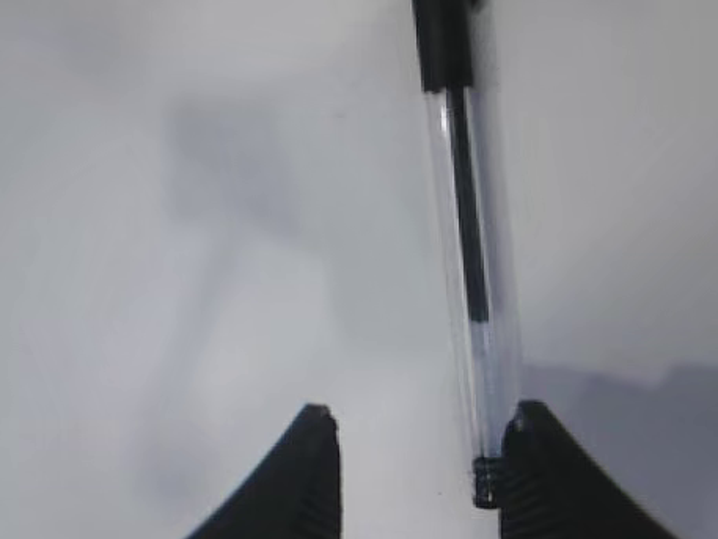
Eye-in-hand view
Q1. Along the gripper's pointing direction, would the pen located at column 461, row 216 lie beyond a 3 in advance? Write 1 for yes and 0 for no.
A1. 0

